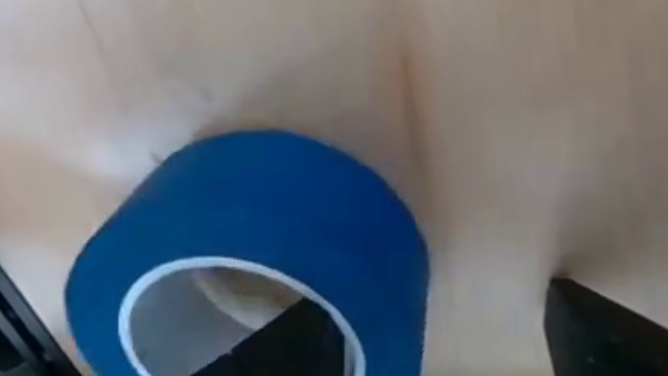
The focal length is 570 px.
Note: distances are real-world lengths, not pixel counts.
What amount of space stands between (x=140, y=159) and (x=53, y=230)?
0.039 meters

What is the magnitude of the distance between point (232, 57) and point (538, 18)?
5.0 centimetres

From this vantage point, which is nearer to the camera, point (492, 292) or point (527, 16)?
point (527, 16)

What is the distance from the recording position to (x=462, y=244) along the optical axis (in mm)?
104

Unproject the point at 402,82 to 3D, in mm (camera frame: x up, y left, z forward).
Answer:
(17, -11, 91)

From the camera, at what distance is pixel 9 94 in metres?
0.124

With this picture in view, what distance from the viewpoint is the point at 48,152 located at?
5.10 inches

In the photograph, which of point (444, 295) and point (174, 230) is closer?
point (174, 230)

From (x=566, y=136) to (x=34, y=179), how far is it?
0.115 m

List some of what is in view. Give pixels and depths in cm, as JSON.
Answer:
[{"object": "blue roll", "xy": [264, 237], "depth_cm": 8.6}]

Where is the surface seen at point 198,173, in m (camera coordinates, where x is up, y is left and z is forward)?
(0.002, 0.022, 0.096)

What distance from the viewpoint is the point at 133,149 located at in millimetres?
120

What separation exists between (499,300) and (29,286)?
126mm

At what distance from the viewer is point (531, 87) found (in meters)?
0.084

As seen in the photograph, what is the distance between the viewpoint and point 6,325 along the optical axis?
0.171 m

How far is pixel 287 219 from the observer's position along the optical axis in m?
0.088

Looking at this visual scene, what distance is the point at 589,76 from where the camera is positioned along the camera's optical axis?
8.0cm

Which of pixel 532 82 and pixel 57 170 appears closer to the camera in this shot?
pixel 532 82
